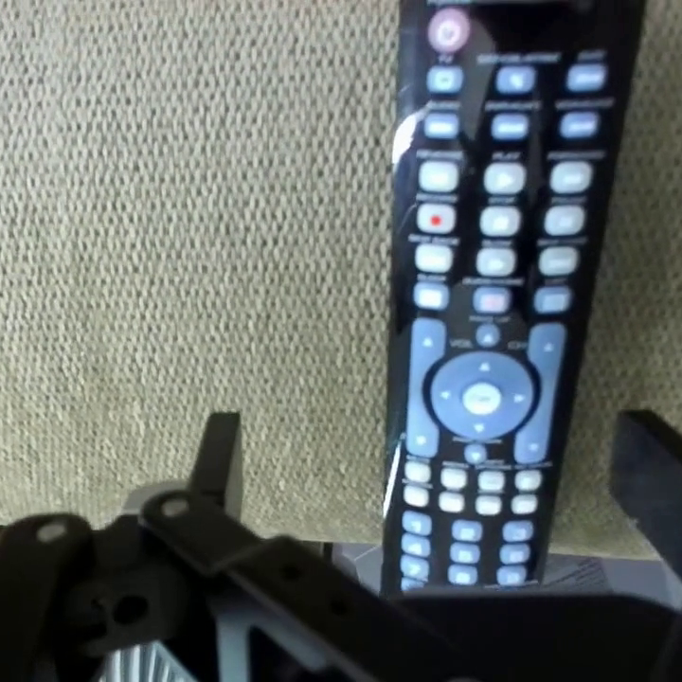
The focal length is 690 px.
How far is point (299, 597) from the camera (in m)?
0.087
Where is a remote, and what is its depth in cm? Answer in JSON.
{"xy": [516, 64], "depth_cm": 13.3}
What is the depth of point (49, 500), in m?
0.254
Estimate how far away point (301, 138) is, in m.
0.186
